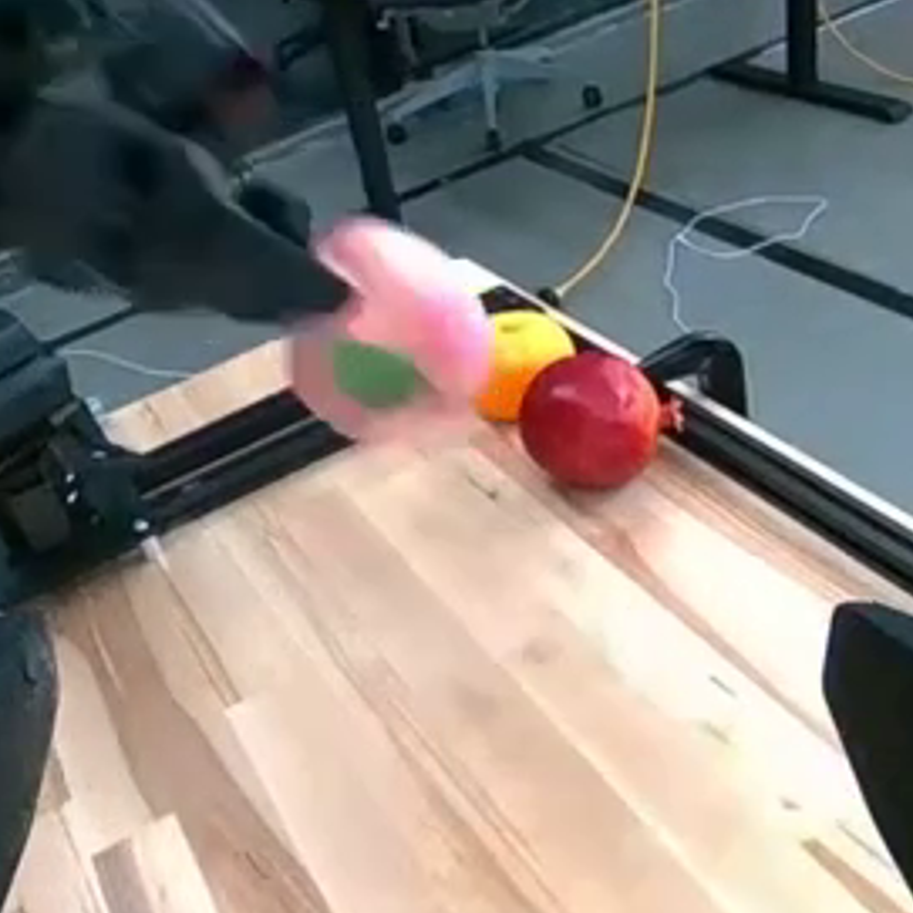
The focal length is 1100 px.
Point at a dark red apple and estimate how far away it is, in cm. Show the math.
Pixel: (591, 409)
Edge pixels: (542, 370), (642, 470)
Apparent size = √((642 - 542)² + (470 - 370)²) = 141 px
Actual size ≈ 8.2 cm
Depth = focal length × actual size / apparent size = 1100 × 8.2 / 141 = 64.0 cm
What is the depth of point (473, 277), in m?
0.895
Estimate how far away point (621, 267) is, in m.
2.689
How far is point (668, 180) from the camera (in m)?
3.015
